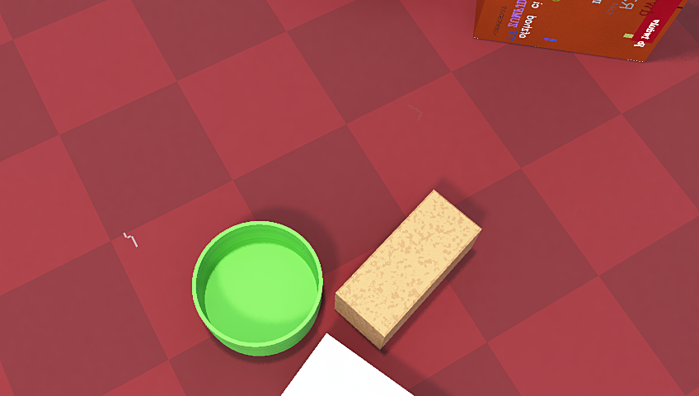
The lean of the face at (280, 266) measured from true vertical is 90°.
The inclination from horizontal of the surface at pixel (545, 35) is 90°.
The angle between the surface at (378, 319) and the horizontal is 0°.
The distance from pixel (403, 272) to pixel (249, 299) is 58 millimeters.
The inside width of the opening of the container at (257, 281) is 42 millimeters.
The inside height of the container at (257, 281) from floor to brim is 18 millimeters.
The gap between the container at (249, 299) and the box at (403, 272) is 5 millimeters.
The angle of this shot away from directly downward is 23°.
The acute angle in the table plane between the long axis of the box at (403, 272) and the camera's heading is 37°.
